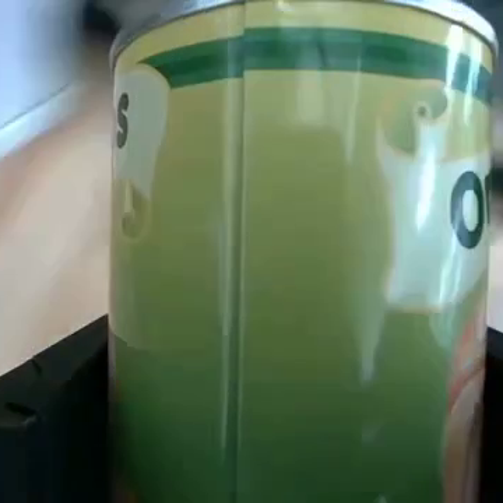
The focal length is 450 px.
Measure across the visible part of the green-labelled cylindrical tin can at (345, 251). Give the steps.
True size: about 6.1 cm
Endpoints: (111, 250), (488, 252)
Size in the image = sqrt((488 - 111)^2 + (252 - 250)^2) = 377 px
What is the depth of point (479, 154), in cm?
7.0
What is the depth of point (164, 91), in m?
0.067
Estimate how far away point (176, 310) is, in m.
0.065
